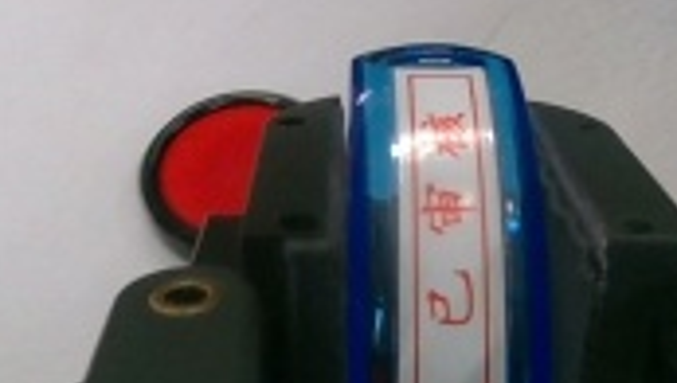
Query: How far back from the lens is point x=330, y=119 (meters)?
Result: Looks like 0.110 meters.
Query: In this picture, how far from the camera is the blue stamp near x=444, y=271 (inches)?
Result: The blue stamp near x=444, y=271 sits about 3.8 inches away.
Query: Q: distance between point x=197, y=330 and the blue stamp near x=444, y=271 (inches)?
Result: About 1.3 inches apart.
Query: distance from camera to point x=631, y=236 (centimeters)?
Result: Its depth is about 8.3 centimeters.
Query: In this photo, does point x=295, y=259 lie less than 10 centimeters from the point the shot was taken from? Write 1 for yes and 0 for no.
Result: 1
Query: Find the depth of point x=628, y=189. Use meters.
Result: Depth: 0.093 meters.
